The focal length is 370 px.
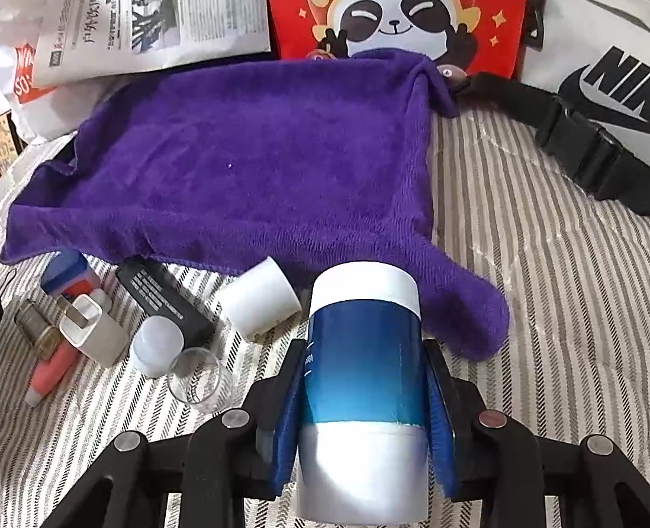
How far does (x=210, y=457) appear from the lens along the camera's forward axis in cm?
6.5

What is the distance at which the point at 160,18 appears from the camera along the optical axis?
0.923 feet

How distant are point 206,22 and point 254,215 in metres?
0.225

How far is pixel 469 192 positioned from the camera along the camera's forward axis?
0.708ft

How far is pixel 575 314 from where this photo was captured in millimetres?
153

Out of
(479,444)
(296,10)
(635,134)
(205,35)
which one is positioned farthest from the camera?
(205,35)

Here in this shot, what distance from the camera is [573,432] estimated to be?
0.119 metres

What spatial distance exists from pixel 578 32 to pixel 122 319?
37.7 cm

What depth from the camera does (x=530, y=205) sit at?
0.204 meters

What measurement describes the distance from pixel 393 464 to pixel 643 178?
9.73 inches

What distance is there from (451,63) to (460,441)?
30.7 cm

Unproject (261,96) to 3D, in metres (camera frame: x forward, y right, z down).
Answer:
(0.311, -0.061, -0.154)

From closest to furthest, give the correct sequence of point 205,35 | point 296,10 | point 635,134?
point 635,134 → point 296,10 → point 205,35

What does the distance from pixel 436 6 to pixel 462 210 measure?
182 mm

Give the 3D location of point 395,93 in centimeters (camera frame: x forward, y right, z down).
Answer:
(26.9, 5.5, -13.9)

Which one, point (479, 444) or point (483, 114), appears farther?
point (483, 114)

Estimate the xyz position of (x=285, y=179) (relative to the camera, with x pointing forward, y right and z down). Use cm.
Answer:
(23.7, -2.7, -5.6)

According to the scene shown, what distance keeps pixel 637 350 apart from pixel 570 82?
21.5 centimetres

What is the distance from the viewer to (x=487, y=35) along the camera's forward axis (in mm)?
243

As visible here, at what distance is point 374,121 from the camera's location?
26.7cm

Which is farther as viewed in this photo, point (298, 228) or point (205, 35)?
point (205, 35)

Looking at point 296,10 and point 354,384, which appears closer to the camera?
point 354,384

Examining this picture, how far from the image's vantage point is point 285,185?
23.3 centimetres
